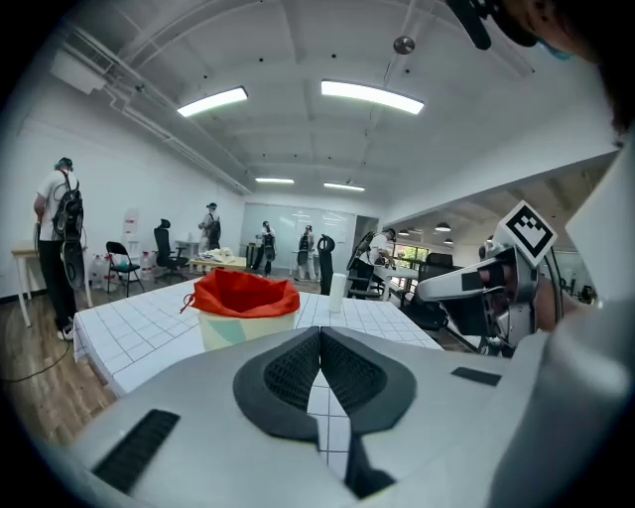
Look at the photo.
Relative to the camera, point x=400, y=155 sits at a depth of 3.42 m.
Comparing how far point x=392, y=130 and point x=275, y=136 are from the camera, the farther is point x=275, y=136.
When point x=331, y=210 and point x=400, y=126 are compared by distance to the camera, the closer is point x=400, y=126.
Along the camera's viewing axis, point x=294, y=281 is 3.99 m out.
